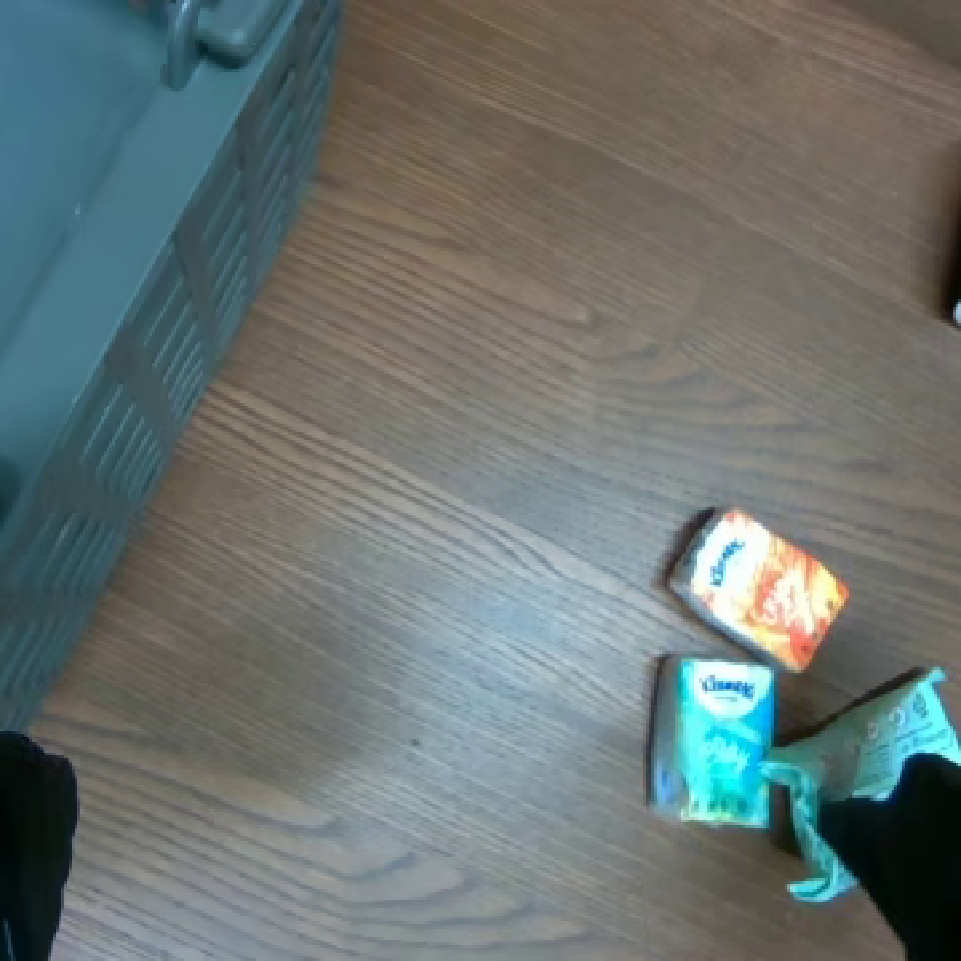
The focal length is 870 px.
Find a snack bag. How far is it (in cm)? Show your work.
Location: (764, 591)
Endpoints: (692, 543), (824, 633)
Size in pixels = sqrt((824 - 692)^2 + (633 - 543)^2) = 160 px
Actual size: about 7.7 cm
Distance from the camera = focal length * actual size / size in pixels = 870 * 7.7 / 160 = 41.9 cm
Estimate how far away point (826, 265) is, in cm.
48.9
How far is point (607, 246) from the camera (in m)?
0.469
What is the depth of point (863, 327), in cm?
48.6
